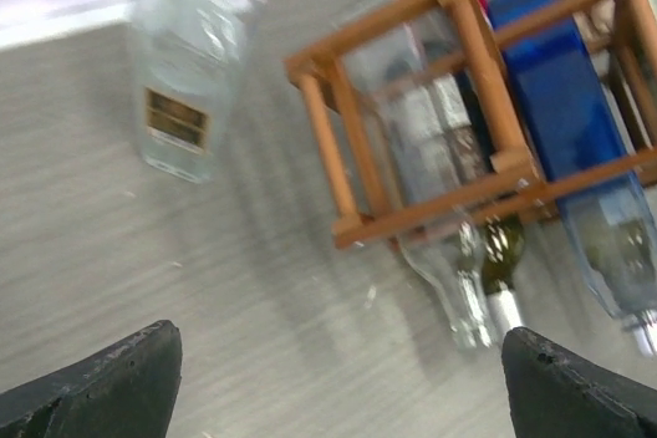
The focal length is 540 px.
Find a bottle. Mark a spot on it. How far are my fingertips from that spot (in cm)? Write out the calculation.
Where the fingertips would meet: pixel (339, 329), depth ≈ 14.9 cm
Bottle: pixel (199, 3), depth ≈ 28.6 cm
Ahead = object depth - fingertip depth = 28.6 - 14.9 = 13.7 cm
Right of the fingertips ≈ -7.7 cm
Down from the fingertips ≈ -15.8 cm
Straight-line distance = √(ahead² + right² + down²) = √(13.7² + (-7.7)² + (-15.8)²) = 22.3 cm
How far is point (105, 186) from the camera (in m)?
0.451
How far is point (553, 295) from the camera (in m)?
0.577
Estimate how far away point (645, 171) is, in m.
0.458
